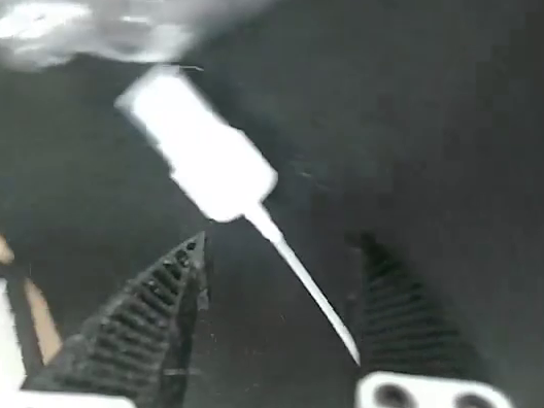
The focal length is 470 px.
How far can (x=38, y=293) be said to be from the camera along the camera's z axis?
6.55 inches

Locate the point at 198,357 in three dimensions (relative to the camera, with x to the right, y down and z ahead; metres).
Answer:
(-0.029, 0.060, 0.184)

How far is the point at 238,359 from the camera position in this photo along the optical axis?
186 millimetres

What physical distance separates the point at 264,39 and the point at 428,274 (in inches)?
4.04

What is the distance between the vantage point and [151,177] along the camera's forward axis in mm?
149

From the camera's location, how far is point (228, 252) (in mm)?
164

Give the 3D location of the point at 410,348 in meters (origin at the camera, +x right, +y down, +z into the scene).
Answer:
(0.026, 0.027, 0.091)

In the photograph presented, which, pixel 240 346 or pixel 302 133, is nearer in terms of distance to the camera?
pixel 302 133

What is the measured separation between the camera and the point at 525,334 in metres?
0.190

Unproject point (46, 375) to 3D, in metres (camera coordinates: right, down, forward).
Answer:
(-0.040, 0.030, 0.083)

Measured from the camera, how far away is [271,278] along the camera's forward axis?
0.170m

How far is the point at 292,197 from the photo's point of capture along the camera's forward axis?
15.6 centimetres

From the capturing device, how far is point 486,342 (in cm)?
19.1

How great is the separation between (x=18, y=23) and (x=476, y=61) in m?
0.130

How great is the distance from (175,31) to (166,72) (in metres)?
0.012

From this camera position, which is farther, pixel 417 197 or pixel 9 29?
pixel 417 197

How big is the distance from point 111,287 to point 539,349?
0.557ft

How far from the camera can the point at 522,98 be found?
0.146 m

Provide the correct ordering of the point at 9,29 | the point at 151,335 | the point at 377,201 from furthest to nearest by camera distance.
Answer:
the point at 377,201 > the point at 9,29 > the point at 151,335

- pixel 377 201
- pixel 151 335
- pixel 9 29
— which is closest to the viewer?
pixel 151 335

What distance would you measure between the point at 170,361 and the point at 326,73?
0.090m
